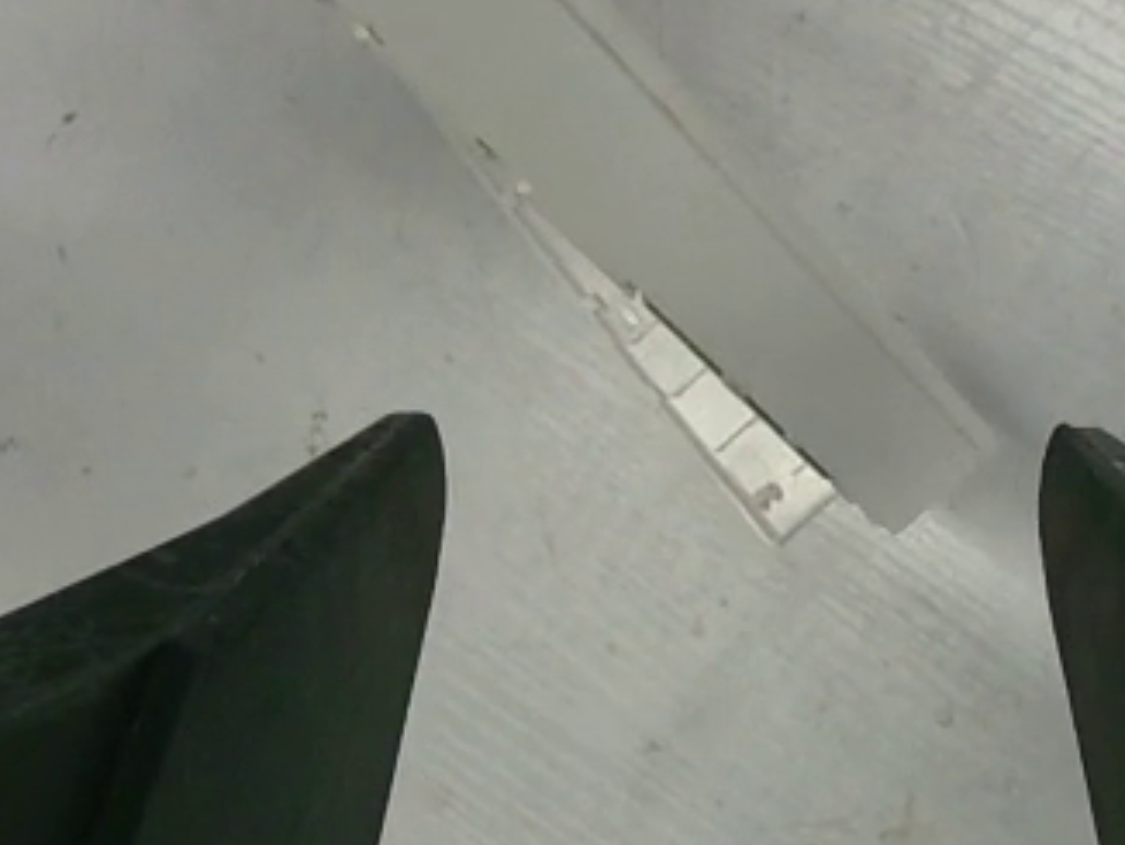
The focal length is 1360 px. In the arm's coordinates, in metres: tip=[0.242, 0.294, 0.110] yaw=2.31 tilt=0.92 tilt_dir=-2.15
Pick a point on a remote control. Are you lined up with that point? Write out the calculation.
Remote control: pixel (529, 101)
Spot straight below the gripper: (806, 432)
Offset right in the picture ≈ -0.022 m
Offset up in the picture ≈ 0.039 m
Picture right, in the arm's axes = (cos(yaw), sin(yaw)) = (cos(2.31), sin(2.31)) = (-0.674, 0.739)
Picture up, in the arm's axes = (-sin(yaw), cos(yaw)) = (-0.739, -0.674)
Move = offset right × picture right + offset up × picture up = -0.022 × (-0.674, 0.739) + 0.039 × (-0.739, -0.674) = (-0.014, -0.043) m
New position = tip + move = (0.242, 0.294) + (-0.014, -0.043) = (0.228, 0.251) m
Length of the move = √((-0.014)² + (-0.043)²) = 0.045 m
Lined up (within 0.02 m)? 0.045 ≥ 0.02, so no
